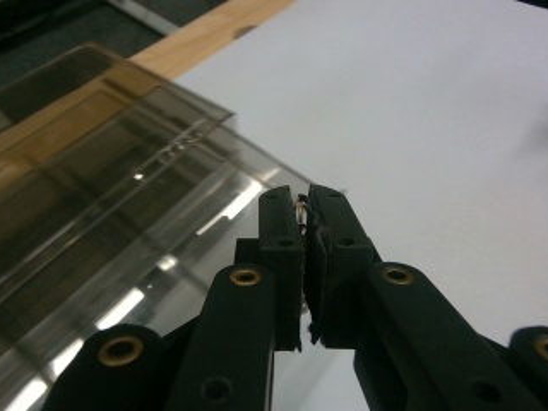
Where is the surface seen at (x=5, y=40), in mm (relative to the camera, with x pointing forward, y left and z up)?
(1465, 1086, 671)

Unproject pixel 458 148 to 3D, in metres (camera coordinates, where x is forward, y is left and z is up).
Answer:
(0.340, -0.167, 0.052)

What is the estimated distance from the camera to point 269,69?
0.404 meters

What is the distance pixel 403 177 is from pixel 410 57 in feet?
0.578

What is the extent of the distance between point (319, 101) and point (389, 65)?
100 millimetres

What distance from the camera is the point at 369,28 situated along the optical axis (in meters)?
0.451

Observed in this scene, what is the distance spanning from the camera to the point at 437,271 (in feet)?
0.888

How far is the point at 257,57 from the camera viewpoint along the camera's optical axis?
1.368 ft

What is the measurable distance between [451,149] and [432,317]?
0.315 metres

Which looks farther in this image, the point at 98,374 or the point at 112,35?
the point at 112,35

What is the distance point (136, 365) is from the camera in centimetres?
5.5

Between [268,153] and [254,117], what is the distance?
0.160ft

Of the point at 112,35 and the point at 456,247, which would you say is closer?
the point at 456,247

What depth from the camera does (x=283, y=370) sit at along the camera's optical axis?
0.757 ft

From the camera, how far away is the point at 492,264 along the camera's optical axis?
274 mm

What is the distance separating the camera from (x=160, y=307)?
0.821ft

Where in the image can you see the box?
(71, 223)

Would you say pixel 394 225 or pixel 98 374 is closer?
pixel 98 374
